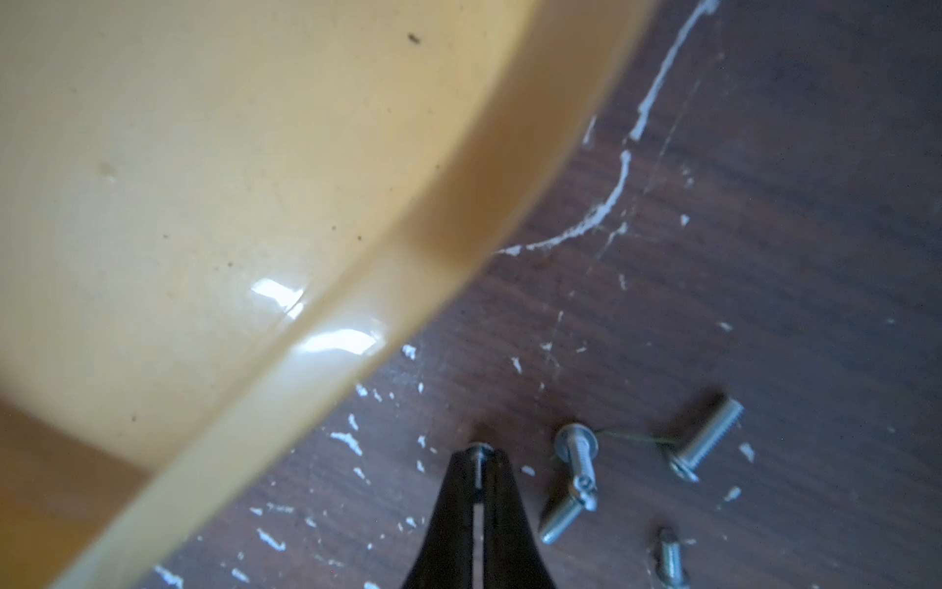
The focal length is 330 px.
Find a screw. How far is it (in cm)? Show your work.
Position in the image: (685, 457)
Edges: (676, 473), (726, 396)
Apparent size = sqrt((726 - 676)^2 + (473 - 396)^2) = 92 px
True size ≈ 2.3 cm
Depth = focal length * true size / apparent size = 330 * 2.3 / 92 = 8.2 cm
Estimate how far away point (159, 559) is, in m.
0.125
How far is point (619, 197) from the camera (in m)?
0.081
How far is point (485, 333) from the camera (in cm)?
9.2
